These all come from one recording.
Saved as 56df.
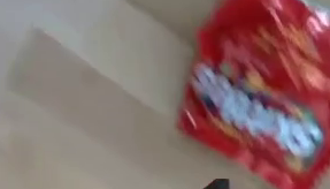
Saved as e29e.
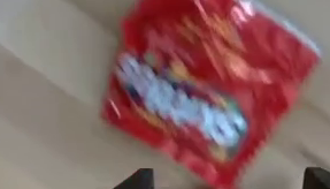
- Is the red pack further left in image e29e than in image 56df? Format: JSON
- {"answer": "yes"}
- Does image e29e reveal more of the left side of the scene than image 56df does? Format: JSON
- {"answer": "no"}
